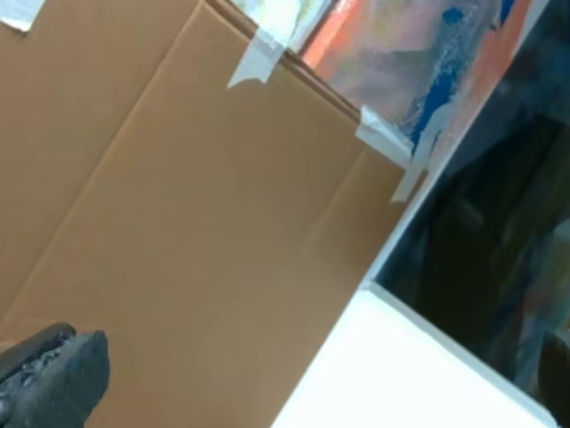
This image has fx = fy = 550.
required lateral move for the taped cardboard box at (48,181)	left
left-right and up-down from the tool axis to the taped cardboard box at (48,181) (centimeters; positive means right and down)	[-24.3, 15.0]
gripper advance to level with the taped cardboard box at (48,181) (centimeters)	34.7
